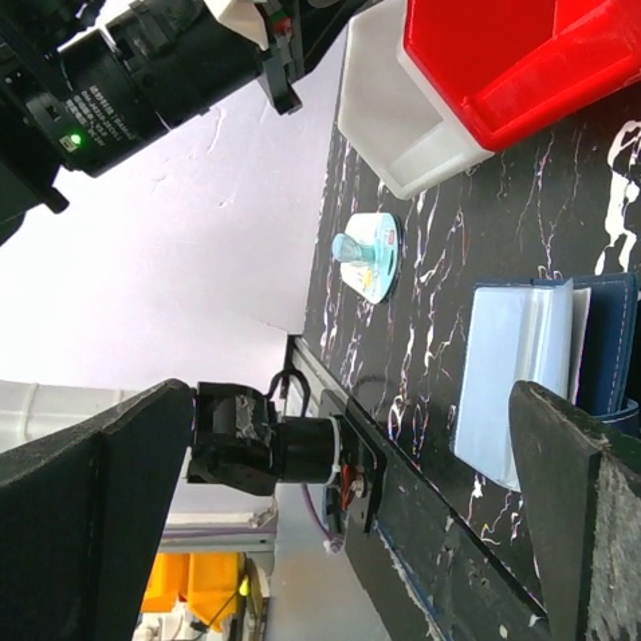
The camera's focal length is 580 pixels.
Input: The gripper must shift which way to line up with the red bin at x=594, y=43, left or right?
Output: right
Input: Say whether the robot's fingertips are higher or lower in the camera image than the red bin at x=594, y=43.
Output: lower
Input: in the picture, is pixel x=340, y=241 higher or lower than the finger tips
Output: higher
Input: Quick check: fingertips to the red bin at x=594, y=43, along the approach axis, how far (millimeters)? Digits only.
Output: 121
